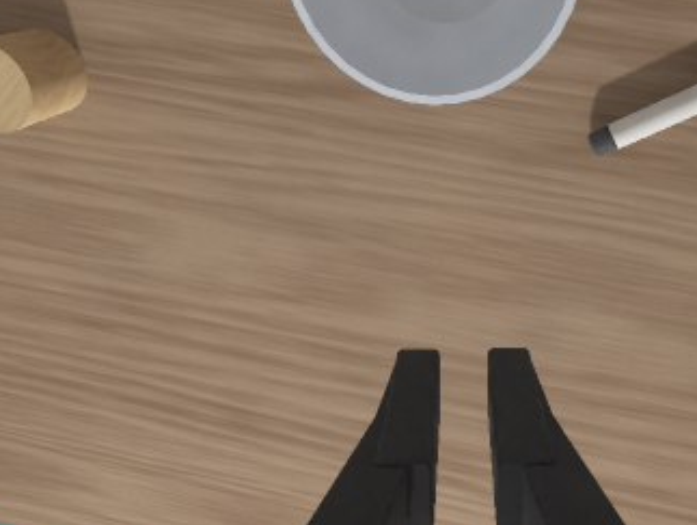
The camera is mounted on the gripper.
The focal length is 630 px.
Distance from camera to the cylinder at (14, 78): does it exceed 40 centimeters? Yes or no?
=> No
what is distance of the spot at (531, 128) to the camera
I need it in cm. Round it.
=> It's 24 centimeters away.
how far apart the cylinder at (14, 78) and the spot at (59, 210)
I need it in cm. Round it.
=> I get 8 centimeters.
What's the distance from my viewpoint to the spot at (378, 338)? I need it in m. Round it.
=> I'd say 0.31 meters.
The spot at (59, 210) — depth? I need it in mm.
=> I'd estimate 323 millimeters.
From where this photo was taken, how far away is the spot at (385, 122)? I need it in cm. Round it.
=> I'd say 25 centimeters.
